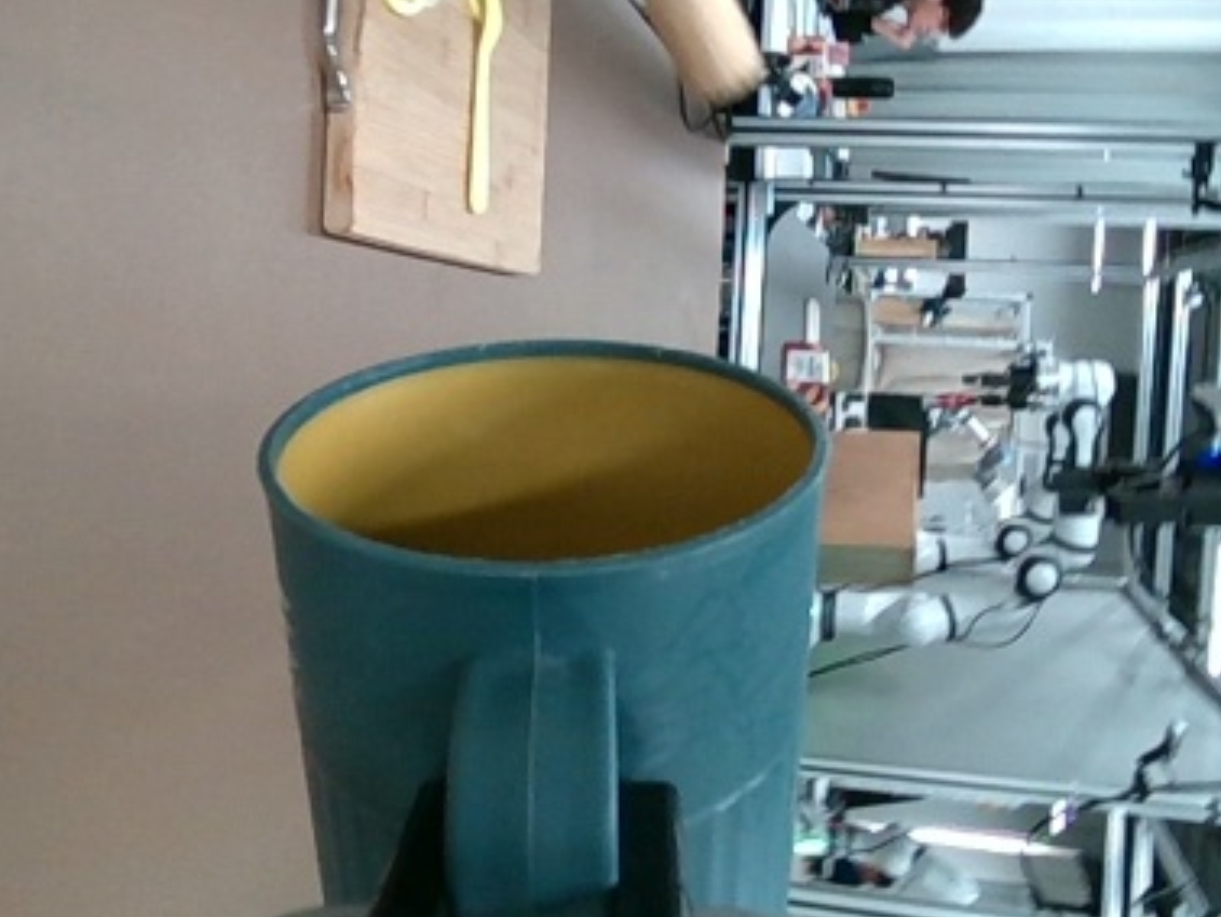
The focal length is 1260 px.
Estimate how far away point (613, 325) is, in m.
1.261
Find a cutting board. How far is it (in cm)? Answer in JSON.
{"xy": [399, 137], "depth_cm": 69.0}
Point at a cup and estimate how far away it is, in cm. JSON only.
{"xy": [442, 510], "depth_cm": 21.3}
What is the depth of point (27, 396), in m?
0.431
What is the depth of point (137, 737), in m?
0.502
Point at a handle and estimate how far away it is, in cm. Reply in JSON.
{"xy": [536, 753], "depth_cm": 14.1}
